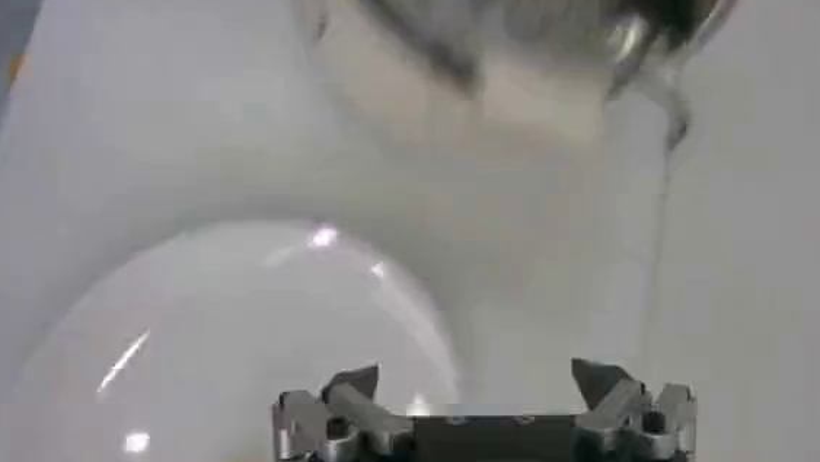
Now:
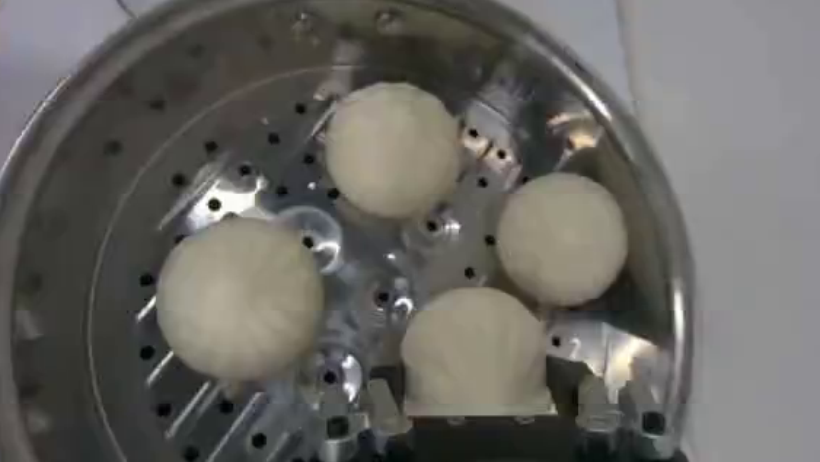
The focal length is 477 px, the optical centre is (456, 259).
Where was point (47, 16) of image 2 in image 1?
out of view
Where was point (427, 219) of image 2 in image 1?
out of view
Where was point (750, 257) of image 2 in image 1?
[750, 84]
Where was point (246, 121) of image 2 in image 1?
out of view
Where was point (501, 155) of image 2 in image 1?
out of view
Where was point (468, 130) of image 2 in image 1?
out of view
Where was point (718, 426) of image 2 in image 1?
[685, 206]
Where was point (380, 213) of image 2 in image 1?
out of view
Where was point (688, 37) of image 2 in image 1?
out of view
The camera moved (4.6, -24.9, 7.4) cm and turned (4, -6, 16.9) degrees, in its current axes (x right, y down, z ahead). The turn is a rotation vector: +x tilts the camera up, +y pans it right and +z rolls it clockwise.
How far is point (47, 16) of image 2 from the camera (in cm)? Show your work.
Match in image 1: out of view, so can't triangulate
Estimated depth ≈ 39.8 cm
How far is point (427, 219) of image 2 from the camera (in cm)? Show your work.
Match in image 1: out of view, so can't triangulate
Estimated depth ≈ 28.1 cm
